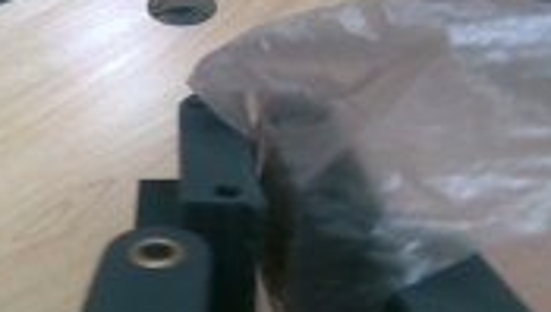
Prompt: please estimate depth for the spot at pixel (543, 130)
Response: 9.1 centimeters, roughly.

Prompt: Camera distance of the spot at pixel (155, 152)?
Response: That's 37.2 centimeters.

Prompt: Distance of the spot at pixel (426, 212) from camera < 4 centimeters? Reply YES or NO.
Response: NO

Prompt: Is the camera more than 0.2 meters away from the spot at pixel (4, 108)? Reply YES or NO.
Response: YES

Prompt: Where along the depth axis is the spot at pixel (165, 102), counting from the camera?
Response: 40.1 centimeters from the camera.

